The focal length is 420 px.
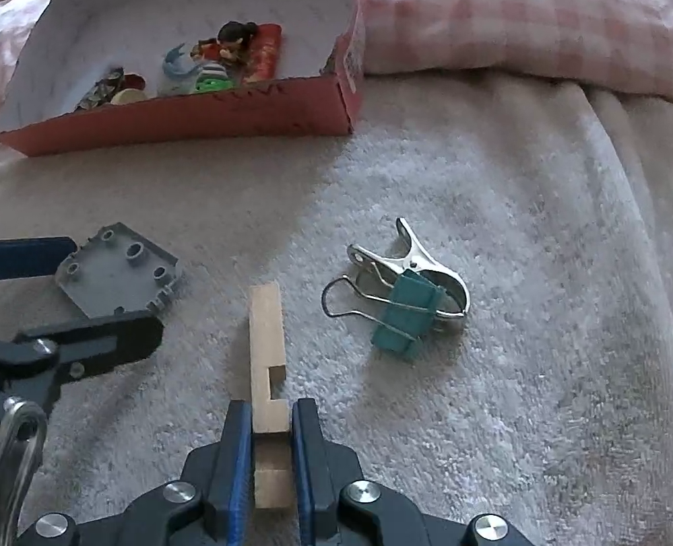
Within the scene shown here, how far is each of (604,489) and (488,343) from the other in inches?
2.55

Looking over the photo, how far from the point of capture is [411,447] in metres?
0.116

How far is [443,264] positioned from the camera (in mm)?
158

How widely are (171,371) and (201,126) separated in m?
0.147

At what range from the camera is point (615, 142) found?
0.188 metres

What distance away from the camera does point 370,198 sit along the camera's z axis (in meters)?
0.185

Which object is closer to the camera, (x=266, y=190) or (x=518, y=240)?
(x=518, y=240)

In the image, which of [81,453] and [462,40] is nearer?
[81,453]

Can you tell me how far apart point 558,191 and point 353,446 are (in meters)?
0.145

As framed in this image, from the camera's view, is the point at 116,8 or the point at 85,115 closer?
the point at 85,115

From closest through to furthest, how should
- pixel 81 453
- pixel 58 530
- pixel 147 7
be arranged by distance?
1. pixel 58 530
2. pixel 81 453
3. pixel 147 7

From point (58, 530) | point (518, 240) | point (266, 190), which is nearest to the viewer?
point (58, 530)

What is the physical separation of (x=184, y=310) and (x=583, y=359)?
150 millimetres

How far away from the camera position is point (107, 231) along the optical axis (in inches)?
6.88

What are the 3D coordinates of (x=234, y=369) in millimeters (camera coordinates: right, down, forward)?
(-35, 33, 137)

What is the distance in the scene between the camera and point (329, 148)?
21.1 centimetres

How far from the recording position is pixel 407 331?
13.1 cm

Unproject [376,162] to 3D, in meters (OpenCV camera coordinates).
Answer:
(0.021, -0.055, 0.201)

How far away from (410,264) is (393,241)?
2.3 centimetres

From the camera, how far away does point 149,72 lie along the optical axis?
26.0 cm

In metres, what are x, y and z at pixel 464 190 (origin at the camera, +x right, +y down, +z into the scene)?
(0.059, -0.038, 0.181)

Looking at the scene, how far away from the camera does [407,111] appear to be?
22.9 centimetres

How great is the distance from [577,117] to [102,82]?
295mm
